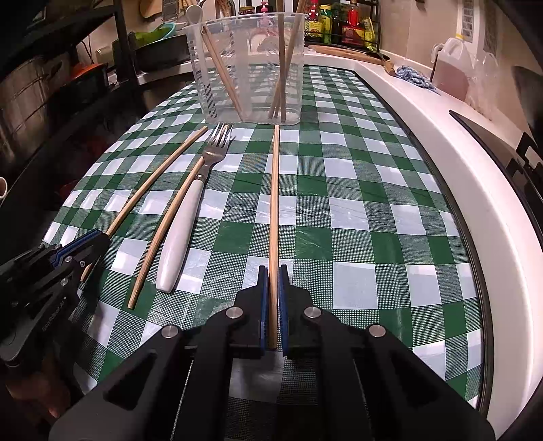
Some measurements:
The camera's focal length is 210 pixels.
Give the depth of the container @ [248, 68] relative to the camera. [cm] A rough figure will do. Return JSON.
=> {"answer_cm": 20}
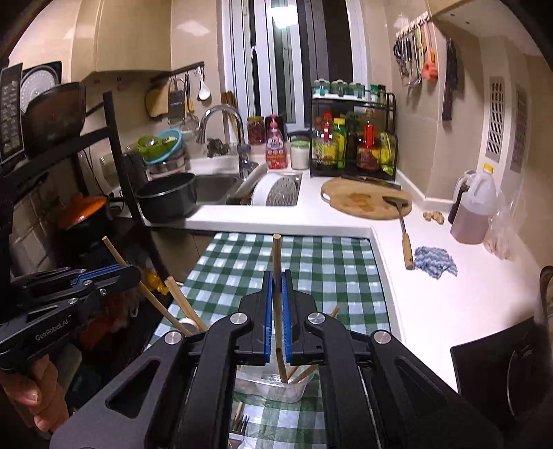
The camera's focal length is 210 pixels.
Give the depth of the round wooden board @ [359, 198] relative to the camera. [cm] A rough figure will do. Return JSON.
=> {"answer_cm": 68}
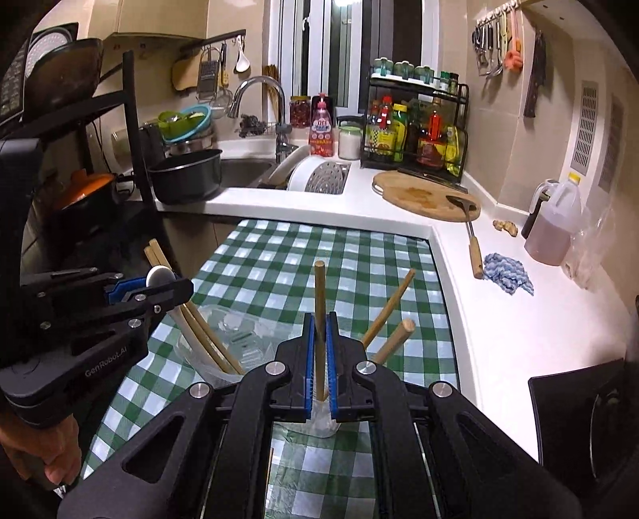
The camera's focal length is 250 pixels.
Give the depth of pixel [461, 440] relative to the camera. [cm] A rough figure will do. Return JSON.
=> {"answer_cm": 4}
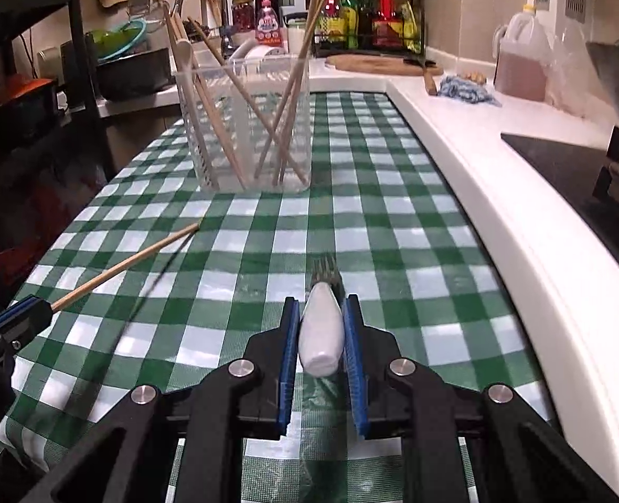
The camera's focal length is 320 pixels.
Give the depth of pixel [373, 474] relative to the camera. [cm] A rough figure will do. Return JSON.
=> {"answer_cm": 14}
